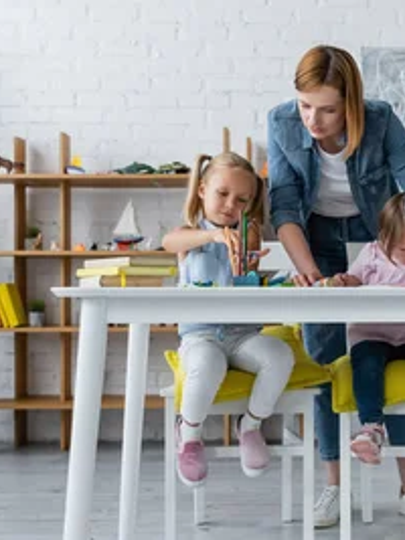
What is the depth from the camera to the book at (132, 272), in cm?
180.3
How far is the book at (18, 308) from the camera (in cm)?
367.6
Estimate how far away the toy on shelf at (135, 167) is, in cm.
367.1
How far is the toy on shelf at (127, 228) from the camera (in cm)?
366.8
